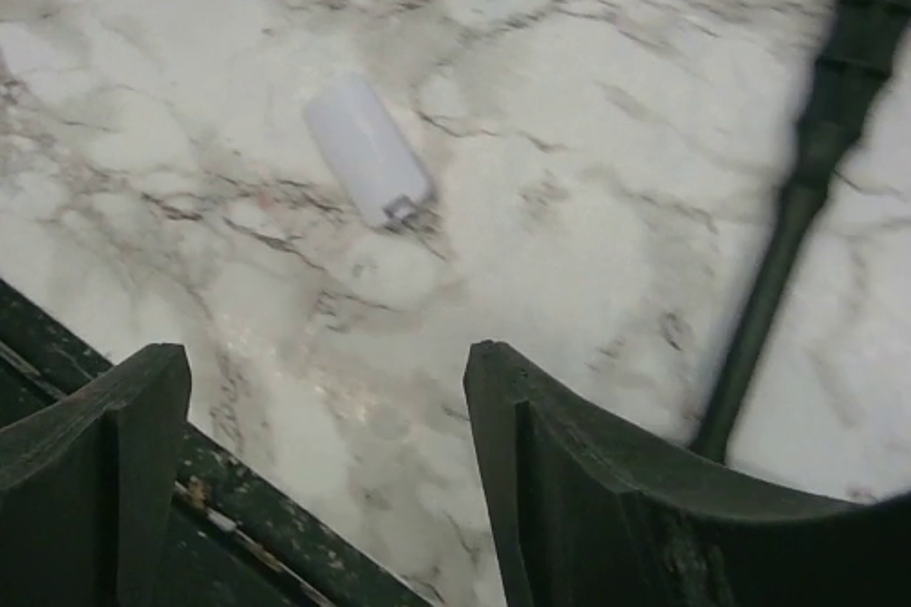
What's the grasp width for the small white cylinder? 3.0 centimetres
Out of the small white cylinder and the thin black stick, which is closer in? the thin black stick
